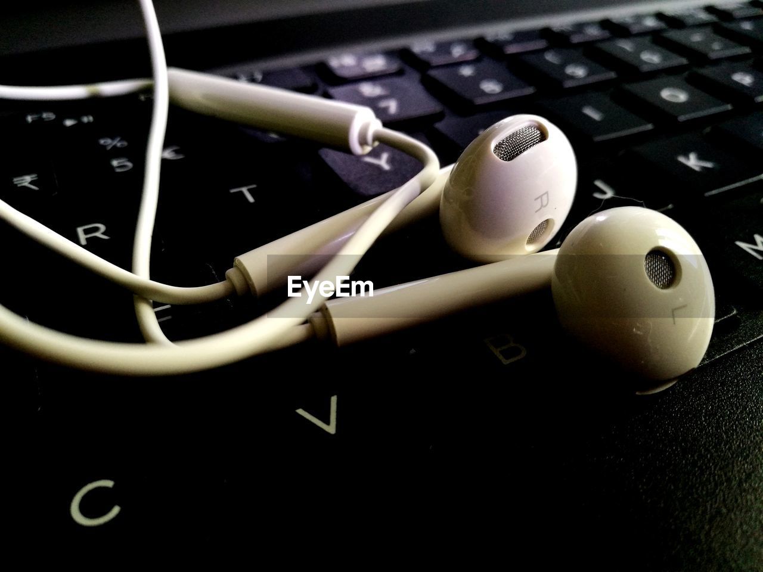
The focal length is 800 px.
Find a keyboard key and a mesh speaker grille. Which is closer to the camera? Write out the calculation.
Keyboard key: pixel (596, 117), depth ≈ 10.8 cm
Mesh speaker grille: pixel (517, 143), depth ≈ 8.1 cm
Depths: 8.1 < 10.8
Closer to the camera: mesh speaker grille
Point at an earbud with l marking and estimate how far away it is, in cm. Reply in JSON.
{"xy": [591, 292], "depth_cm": 7.3}
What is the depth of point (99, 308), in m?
0.079
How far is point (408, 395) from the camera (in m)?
0.074
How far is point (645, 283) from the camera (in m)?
0.072
